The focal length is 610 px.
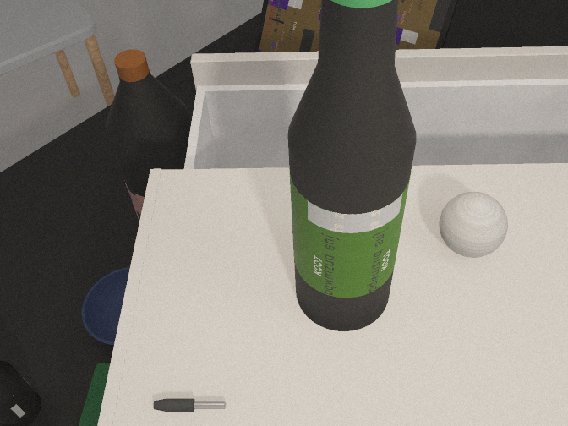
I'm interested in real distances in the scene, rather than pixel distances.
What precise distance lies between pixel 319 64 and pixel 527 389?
0.225m

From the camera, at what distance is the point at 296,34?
1012 mm

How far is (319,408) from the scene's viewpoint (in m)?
0.346

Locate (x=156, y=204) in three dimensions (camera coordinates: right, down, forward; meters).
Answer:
(-0.092, -0.006, 0.445)

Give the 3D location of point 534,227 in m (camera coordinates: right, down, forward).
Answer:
(0.172, 0.010, 0.418)

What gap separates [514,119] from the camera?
1.981 ft

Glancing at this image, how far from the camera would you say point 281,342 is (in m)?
0.372

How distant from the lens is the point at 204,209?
44.1 cm

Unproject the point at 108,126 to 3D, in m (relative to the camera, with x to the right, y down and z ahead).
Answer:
(-0.182, -0.090, 0.639)

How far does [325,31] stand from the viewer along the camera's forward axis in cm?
23.5

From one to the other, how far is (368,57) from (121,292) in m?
0.618

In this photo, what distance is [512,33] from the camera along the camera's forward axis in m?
1.104

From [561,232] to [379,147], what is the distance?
0.217 meters

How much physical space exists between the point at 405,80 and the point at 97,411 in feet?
1.557

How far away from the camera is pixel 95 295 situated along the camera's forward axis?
0.763 metres

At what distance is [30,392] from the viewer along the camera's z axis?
2.227 ft

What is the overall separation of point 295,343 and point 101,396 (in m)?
0.392
